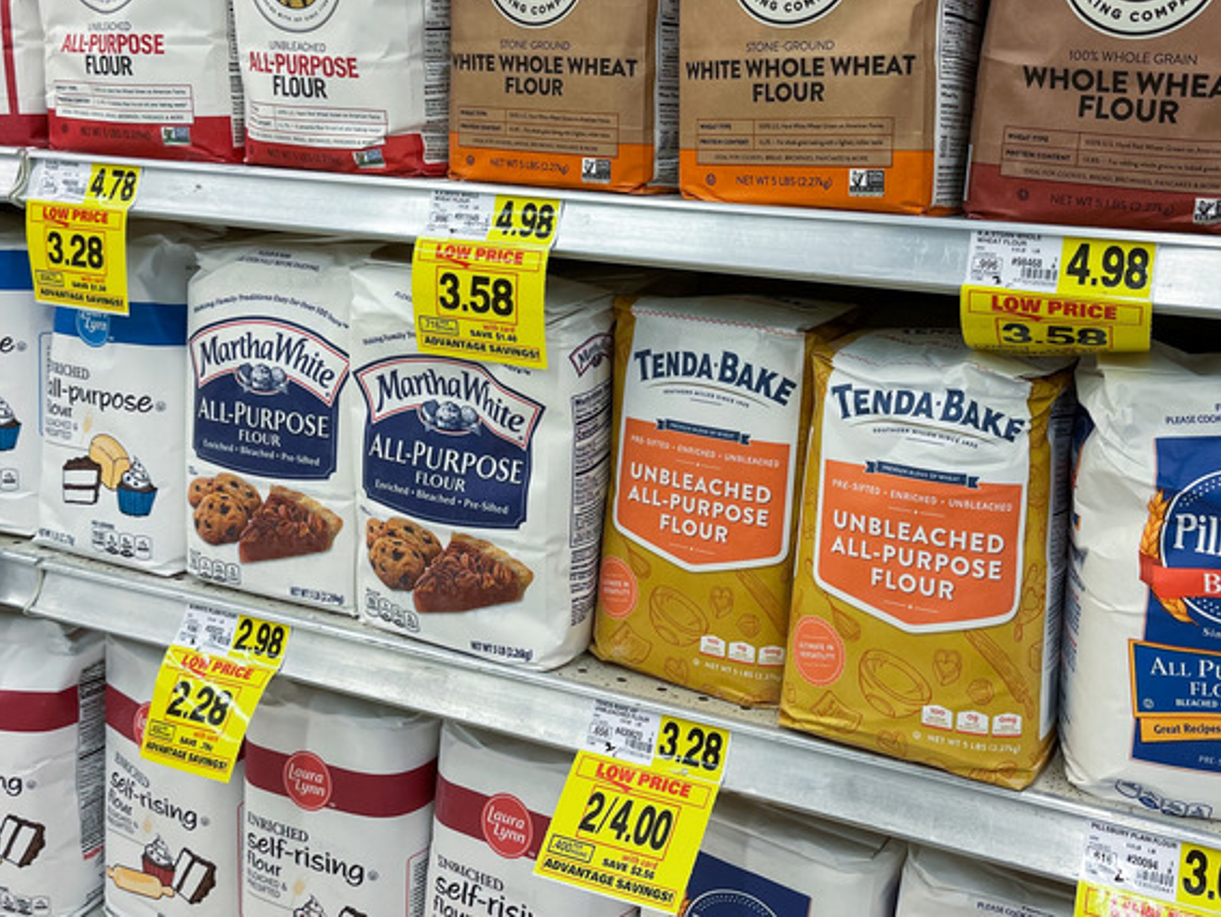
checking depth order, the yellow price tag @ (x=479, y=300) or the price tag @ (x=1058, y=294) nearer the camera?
The price tag.

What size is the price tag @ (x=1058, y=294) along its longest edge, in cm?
9.3 cm.

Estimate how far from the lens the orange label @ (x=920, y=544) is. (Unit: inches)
33.9 in.

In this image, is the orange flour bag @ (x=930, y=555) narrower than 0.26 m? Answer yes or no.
Yes.

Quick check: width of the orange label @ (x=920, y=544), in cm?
11.2 cm.

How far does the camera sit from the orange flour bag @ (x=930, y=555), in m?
0.861 m.

